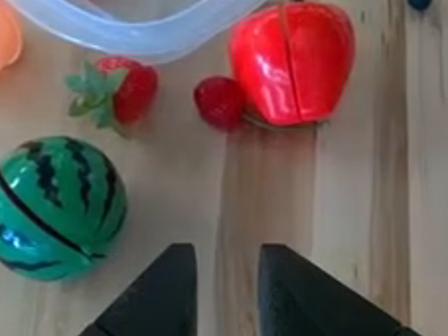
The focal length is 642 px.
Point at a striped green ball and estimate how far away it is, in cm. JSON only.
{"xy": [54, 206], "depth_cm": 25.0}
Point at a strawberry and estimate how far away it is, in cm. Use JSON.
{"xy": [117, 95], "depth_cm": 30.5}
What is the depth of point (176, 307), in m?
0.080
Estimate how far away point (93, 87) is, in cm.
30.5
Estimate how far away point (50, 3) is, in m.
0.346
